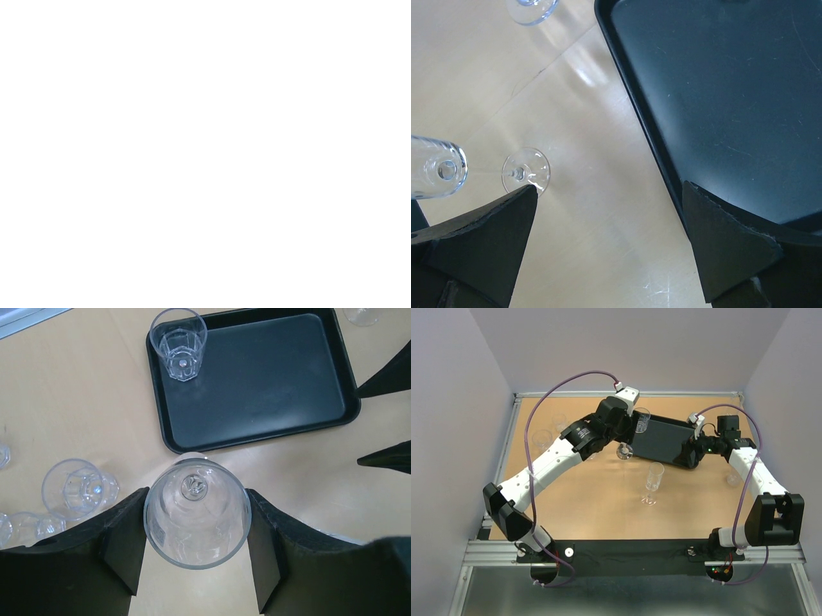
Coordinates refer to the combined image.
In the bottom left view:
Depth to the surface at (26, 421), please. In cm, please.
43.6 centimetres
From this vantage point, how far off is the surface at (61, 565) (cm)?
5.6 centimetres
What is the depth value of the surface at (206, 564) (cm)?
12.1 centimetres
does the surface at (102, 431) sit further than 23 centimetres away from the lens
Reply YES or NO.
YES
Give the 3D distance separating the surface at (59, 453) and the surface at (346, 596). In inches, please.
18.9 inches
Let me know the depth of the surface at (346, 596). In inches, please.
1.8 inches
